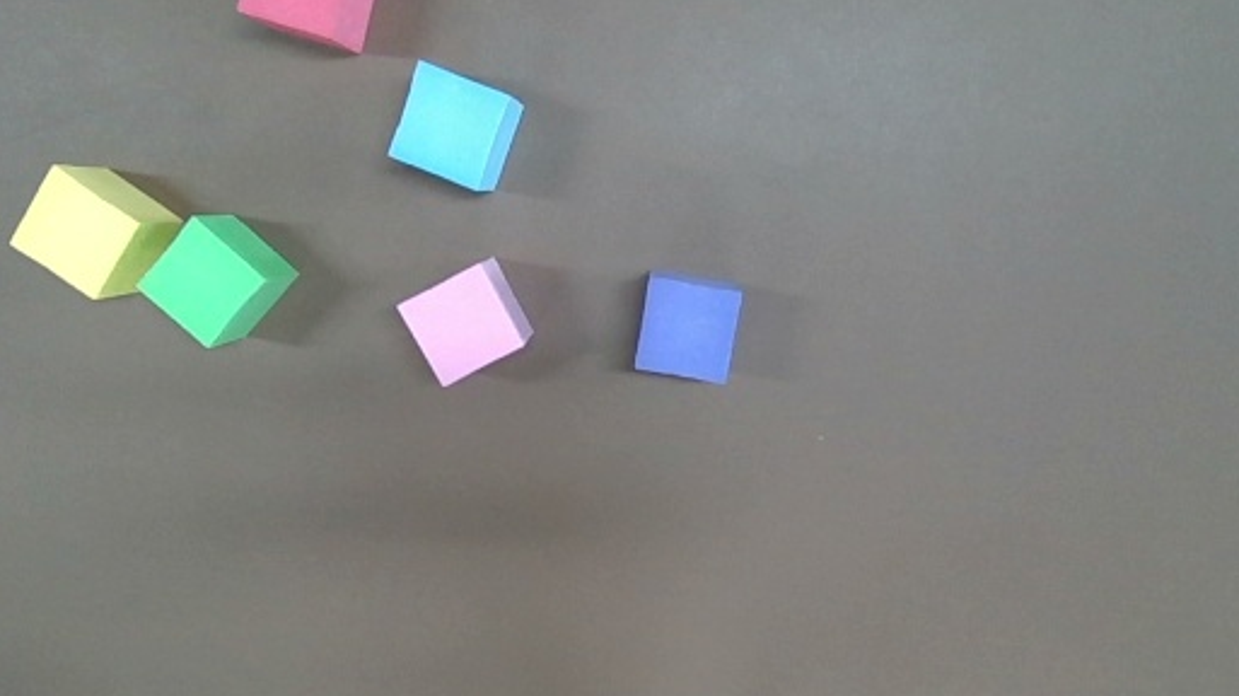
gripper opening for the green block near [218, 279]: 7.2 cm
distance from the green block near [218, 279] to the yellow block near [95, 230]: 8.1 cm
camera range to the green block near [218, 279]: 59.2 cm
